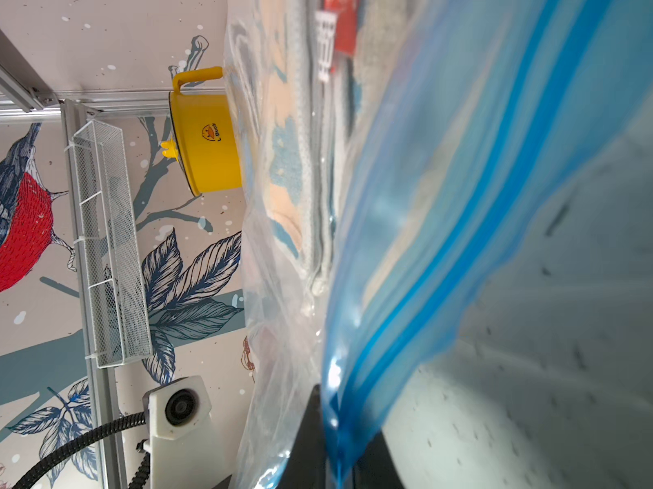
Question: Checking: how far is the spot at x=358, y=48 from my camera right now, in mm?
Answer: 75 millimeters.

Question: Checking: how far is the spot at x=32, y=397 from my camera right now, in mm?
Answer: 557 millimeters.

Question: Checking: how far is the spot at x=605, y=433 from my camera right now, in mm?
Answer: 53 millimeters.

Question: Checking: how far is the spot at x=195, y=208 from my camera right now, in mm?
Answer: 688 millimeters.

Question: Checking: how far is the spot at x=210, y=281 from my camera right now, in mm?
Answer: 668 millimeters.

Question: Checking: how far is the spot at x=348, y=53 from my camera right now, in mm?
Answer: 80 millimeters.

